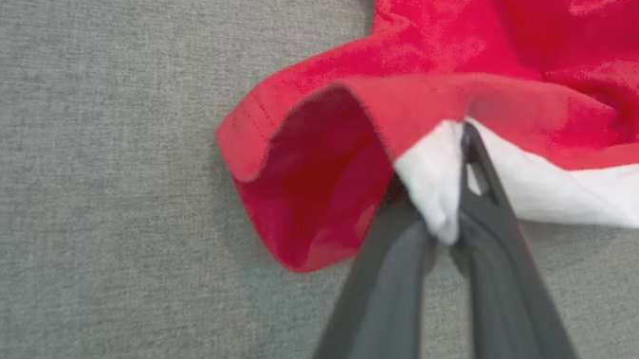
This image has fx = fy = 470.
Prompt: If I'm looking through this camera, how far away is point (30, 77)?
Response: 17.5 cm.

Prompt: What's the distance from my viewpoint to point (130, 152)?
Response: Somewhere near 17.6 cm.

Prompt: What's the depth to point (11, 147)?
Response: Point (11, 147) sits about 16.8 cm away.

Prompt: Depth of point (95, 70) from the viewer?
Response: Close to 18.0 cm.

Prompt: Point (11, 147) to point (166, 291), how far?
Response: Around 6.7 cm, point to point.

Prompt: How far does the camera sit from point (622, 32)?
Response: Roughly 18.9 cm.

